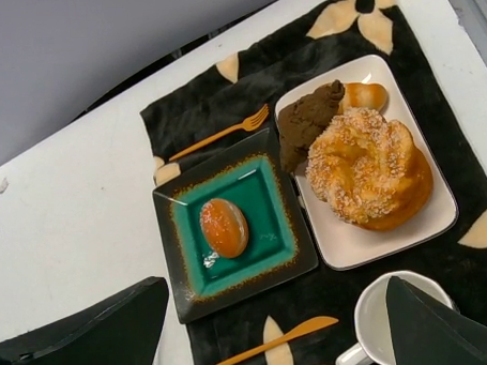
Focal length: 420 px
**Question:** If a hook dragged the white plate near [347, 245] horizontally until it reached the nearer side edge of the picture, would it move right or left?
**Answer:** Right

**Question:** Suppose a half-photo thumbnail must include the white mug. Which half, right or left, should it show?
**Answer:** Right

